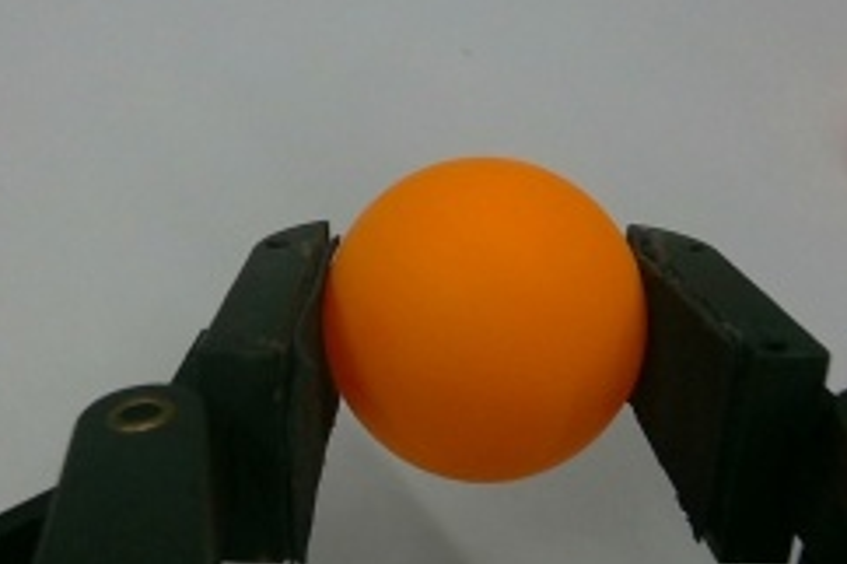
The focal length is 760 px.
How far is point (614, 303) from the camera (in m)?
0.08
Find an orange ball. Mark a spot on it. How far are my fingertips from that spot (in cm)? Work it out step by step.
Where the fingertips would meet: pixel (475, 285), depth ≈ 11.2 cm
Orange ball: pixel (484, 317), depth ≈ 7.3 cm
Forward = object depth − fingertip depth = 7.3 − 11.2 = -3.9 cm
Right of the fingertips ≈ -0.2 cm
Down from the fingertips ≈ 0.1 cm
Distance = √(forward² + right² + down²) = √((-3.9)² + (-0.2)² + 0.1²) = 3.9 cm
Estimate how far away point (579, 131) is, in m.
0.20
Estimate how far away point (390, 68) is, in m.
0.21
